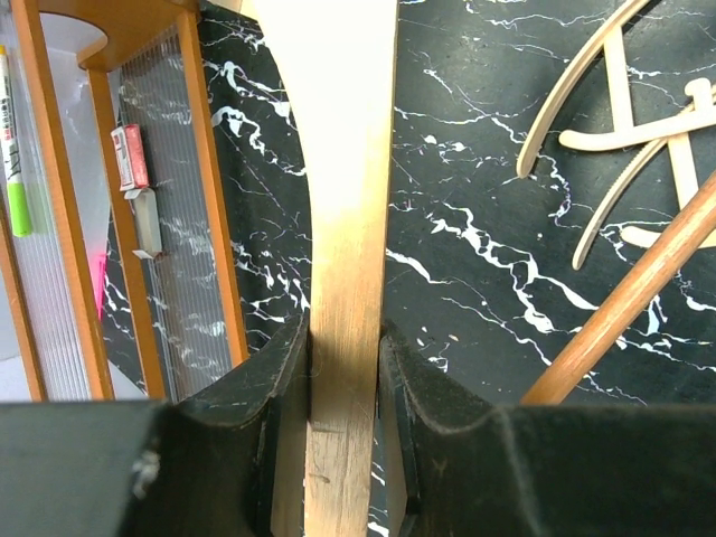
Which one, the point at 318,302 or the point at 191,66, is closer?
the point at 318,302

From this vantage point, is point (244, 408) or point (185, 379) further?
point (185, 379)

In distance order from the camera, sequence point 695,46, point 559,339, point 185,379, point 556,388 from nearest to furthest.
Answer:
point 556,388 → point 695,46 → point 559,339 → point 185,379

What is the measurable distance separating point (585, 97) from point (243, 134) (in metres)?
0.289

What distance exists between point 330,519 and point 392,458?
5.8 cm

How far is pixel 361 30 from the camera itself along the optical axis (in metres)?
0.105

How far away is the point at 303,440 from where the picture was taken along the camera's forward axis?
0.119m

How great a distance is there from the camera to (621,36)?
23.4 centimetres

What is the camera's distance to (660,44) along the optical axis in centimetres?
23.5

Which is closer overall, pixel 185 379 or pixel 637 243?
pixel 637 243

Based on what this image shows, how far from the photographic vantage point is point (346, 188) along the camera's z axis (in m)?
0.113

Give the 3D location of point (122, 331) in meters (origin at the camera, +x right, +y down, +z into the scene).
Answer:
(-0.314, 0.083, 0.602)

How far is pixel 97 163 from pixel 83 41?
15.0cm

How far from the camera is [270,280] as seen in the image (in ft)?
1.411

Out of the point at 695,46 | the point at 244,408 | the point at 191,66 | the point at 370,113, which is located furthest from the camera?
the point at 191,66

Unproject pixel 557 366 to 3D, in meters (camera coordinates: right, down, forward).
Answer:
(0.061, 0.028, 0.128)

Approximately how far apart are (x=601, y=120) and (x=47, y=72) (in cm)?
36.3

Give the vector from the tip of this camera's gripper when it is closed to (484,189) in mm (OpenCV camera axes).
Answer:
(94, -75, 151)

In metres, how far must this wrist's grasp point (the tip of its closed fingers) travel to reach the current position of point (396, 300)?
0.209

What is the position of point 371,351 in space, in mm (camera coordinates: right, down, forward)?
(6, 22, 121)

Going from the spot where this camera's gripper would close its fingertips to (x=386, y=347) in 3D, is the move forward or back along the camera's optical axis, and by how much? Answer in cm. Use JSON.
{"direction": "back", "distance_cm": 3.5}

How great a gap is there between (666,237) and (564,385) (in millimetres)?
49

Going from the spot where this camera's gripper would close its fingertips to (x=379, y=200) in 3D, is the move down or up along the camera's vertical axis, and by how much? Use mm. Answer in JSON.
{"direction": "up", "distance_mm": 37}

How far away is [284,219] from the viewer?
406 millimetres

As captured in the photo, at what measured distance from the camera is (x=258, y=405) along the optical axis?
2.95 inches

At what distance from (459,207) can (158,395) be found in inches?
17.33

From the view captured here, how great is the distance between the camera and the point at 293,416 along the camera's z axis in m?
0.097
